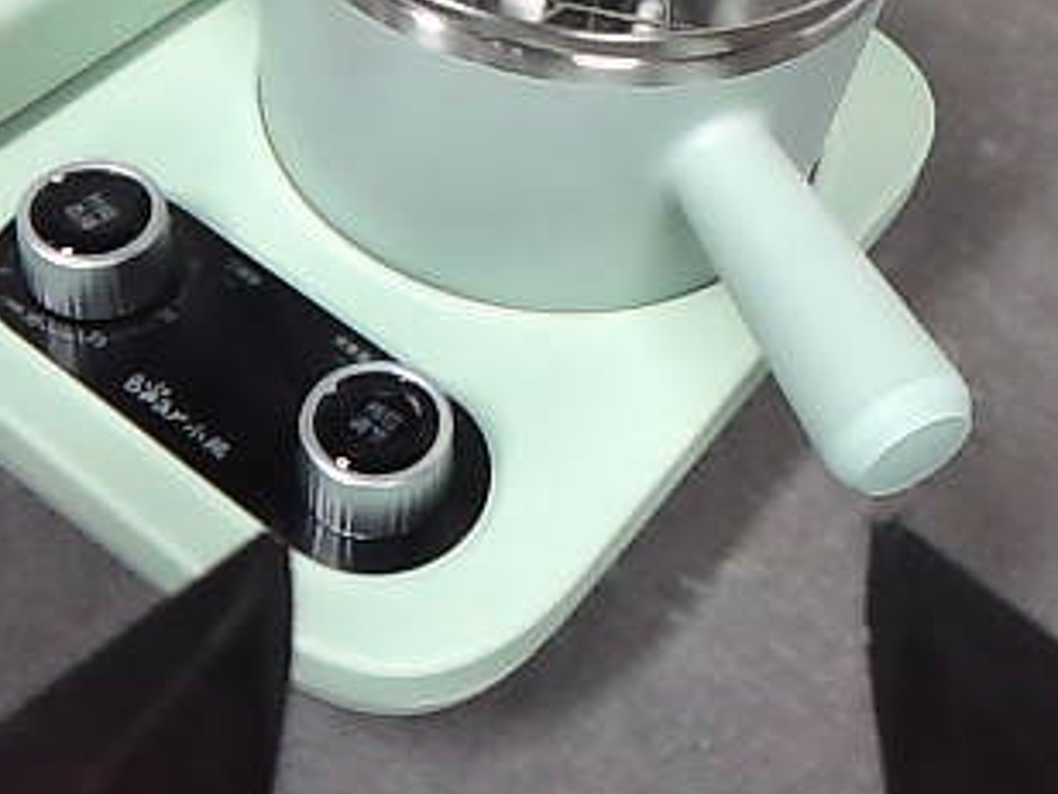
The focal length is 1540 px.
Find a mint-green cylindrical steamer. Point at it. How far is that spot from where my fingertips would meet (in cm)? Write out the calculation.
Where the fingertips would meet: pixel (589, 580), depth: about 12.3 cm
Mint-green cylindrical steamer: pixel (637, 42), depth: about 31.5 cm
Forward = object depth - fingertip depth = 31.5 - 12.3 = 19.2 cm
Right of the fingertips: about 1.1 cm
Down from the fingertips: about -6.3 cm
Total distance = sqrt(forward^2 + right^2 + down^2) = sqrt(19.2^2 + 1.1^2 + (-6.3)^2) = 20.2 cm
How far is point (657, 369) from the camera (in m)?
0.370
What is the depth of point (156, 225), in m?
0.352
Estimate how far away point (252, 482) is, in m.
0.334
